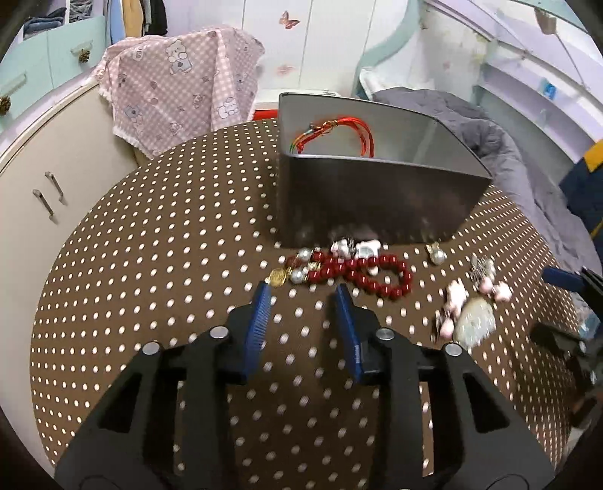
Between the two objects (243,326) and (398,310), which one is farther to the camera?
(398,310)

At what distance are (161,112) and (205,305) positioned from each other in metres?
0.862

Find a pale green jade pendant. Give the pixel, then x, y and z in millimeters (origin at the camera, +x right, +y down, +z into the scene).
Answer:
(475, 320), at (114, 58, 114)

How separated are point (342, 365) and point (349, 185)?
9.1 cm

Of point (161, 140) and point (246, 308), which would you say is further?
point (161, 140)

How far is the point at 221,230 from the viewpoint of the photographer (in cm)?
15.1

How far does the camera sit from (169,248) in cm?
13.6

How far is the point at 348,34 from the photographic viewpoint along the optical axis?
1056 mm

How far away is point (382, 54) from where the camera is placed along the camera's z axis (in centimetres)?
114.9

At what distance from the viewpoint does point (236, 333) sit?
76 millimetres

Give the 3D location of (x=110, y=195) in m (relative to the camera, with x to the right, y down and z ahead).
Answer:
(-0.181, -0.036, 0.161)

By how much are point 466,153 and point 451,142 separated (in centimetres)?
2.1

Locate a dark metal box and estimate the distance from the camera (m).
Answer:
(377, 204), 0.124 m

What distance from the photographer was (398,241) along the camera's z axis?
0.507 feet

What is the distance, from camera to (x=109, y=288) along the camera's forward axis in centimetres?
11.0

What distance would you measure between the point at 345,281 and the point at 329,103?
0.134 m

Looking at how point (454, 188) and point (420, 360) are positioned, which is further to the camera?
point (454, 188)

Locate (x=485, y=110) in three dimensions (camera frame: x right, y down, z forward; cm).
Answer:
(161.0, -108.1, 135.9)

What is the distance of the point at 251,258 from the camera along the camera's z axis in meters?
0.140

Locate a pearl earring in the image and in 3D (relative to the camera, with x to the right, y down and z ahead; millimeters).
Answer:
(437, 256), at (96, 17, 146)

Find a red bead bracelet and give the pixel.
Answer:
(366,273)
